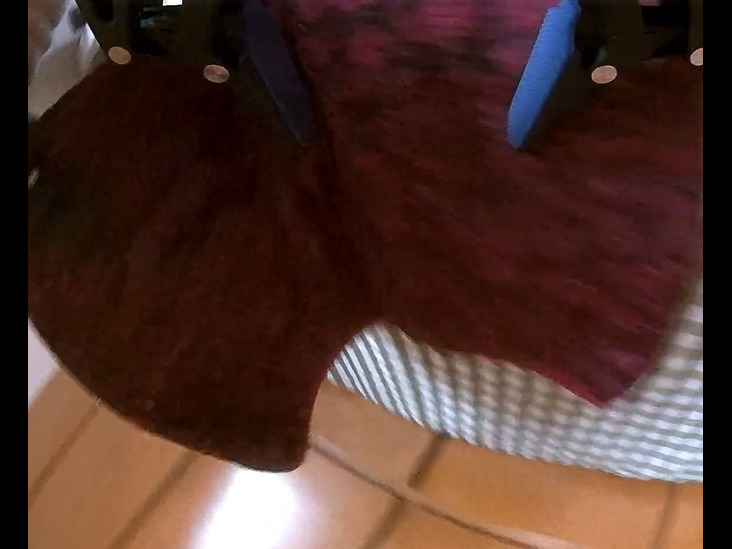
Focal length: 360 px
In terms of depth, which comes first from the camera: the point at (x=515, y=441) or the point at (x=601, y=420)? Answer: The point at (x=601, y=420)
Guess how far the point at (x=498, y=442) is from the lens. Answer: 409 millimeters
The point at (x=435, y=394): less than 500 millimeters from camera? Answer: Yes
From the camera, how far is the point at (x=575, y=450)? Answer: 327 millimeters
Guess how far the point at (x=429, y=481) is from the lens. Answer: 453 millimeters
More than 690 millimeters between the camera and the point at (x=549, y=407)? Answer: No
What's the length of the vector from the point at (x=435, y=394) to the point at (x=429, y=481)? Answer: 164 millimeters
